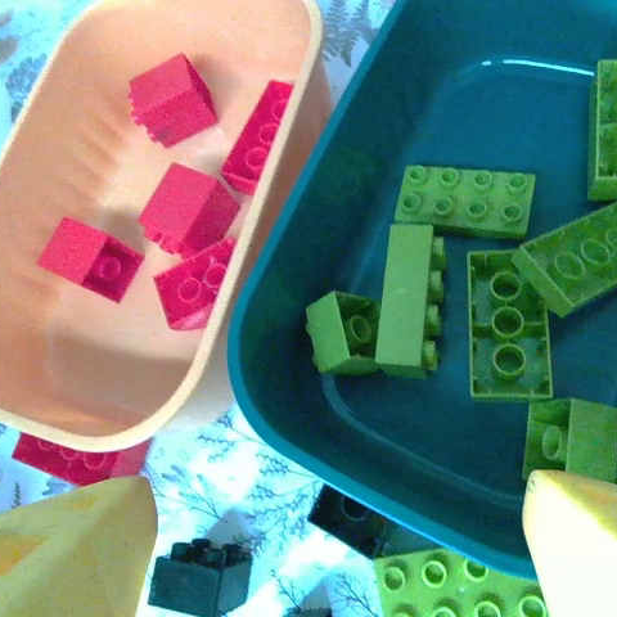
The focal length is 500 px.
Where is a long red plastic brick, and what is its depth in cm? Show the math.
Location: (80, 468)
Edges: (13, 457), (141, 465)
Span in pixels = sqrt((141 - 13)**2 + (465 - 457)**2) = 128 px
Physical span ~ 6.7 cm
Depth = focal length * physical span / span in pixels = 500 * 6.7 / 128 = 26.2 cm
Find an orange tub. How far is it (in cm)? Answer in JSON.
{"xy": [82, 372], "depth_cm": 28.3}
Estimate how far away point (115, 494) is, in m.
0.08
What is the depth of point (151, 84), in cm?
29.7
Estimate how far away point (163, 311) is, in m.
0.25
